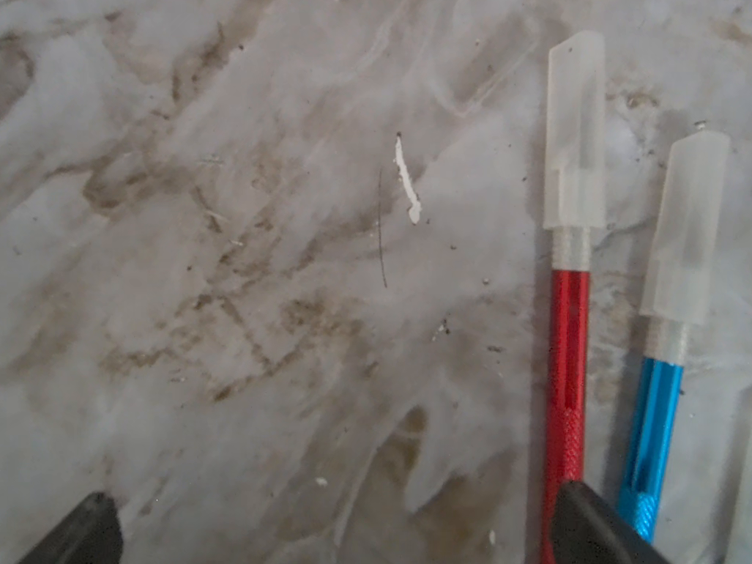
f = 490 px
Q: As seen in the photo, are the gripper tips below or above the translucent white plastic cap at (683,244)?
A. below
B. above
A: A
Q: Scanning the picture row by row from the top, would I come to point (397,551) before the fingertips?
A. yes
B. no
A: B
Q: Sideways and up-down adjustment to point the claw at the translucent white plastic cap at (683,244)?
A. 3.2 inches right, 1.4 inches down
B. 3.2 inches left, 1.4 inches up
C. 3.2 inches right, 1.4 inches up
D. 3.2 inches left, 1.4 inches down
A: C
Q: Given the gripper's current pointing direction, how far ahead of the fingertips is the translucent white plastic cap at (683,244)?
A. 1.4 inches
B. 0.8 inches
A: A
